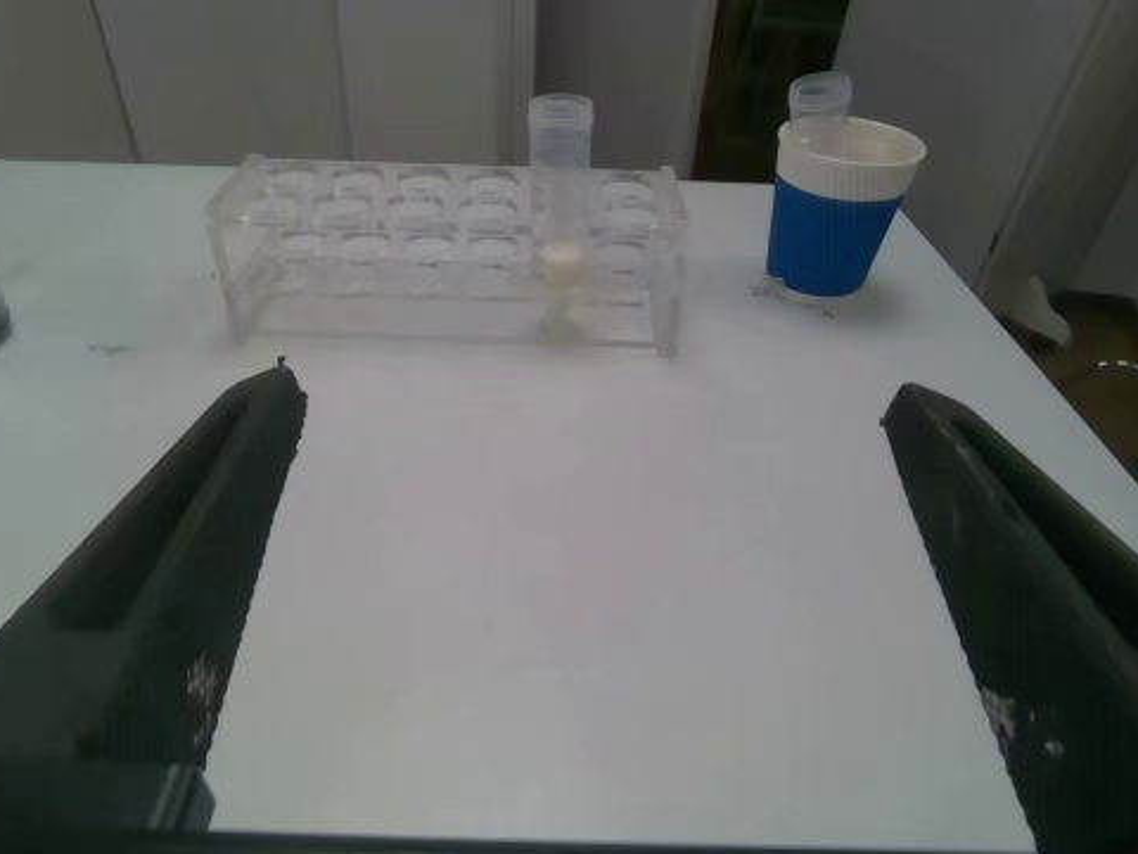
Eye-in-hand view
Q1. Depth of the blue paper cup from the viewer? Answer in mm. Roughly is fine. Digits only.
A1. 404

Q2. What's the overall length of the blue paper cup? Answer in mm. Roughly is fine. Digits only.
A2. 100

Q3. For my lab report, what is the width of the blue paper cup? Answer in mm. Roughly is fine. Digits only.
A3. 64

